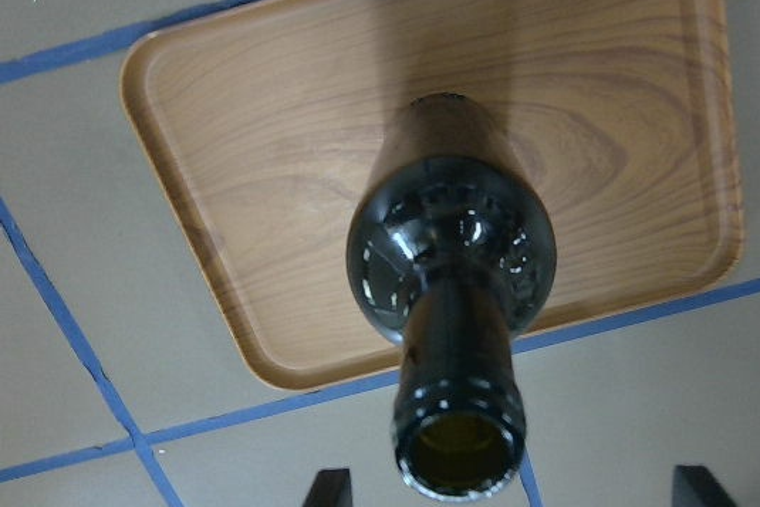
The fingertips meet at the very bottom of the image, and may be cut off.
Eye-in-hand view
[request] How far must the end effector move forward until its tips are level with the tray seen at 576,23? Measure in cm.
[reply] 20 cm
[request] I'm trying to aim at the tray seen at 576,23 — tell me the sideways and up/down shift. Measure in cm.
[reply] right by 5 cm, then up by 16 cm
